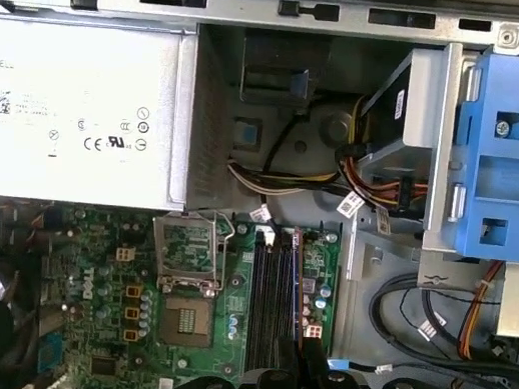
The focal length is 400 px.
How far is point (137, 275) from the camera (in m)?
0.323
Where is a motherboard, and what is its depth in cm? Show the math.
Pixel: (157, 294)
Endpoints: (60, 325), (330, 336)
Size in pixels = sqrt((330 - 60)^2 + (336 - 325)^2) = 270 px
Actual size: about 22.5 cm
Distance = focal length * actual size / size in pixels = 400 * 22.5 / 270 = 33.3 cm
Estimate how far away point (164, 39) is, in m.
0.168
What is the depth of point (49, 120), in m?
0.173
